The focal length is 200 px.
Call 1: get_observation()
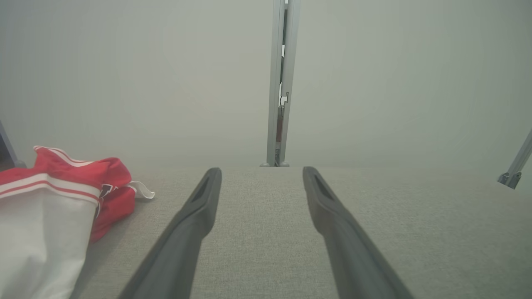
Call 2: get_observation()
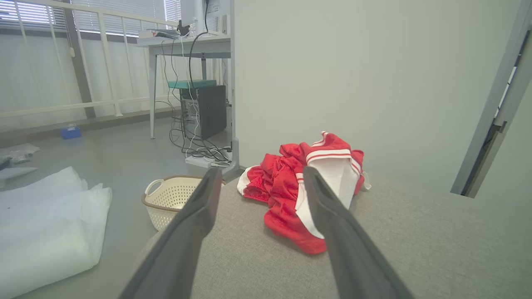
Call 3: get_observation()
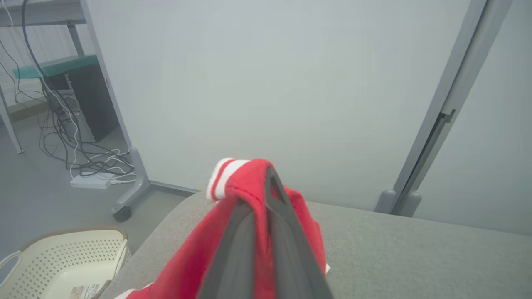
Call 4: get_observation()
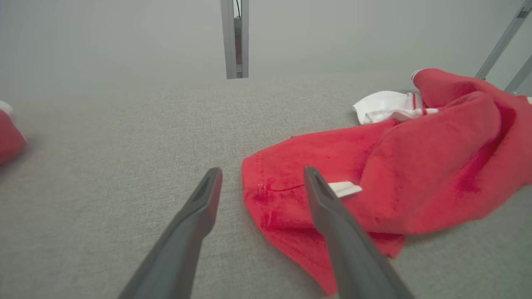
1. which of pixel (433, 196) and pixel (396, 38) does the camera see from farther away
pixel (396, 38)
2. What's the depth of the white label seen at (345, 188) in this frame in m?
approx. 0.128 meters
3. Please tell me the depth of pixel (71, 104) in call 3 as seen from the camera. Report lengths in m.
approx. 0.978 meters
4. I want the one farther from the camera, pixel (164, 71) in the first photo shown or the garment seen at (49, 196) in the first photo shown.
pixel (164, 71) in the first photo shown
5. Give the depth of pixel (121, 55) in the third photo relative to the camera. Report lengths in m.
approx. 0.549 meters
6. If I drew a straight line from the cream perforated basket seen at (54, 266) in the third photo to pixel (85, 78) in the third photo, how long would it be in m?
approx. 0.898 meters
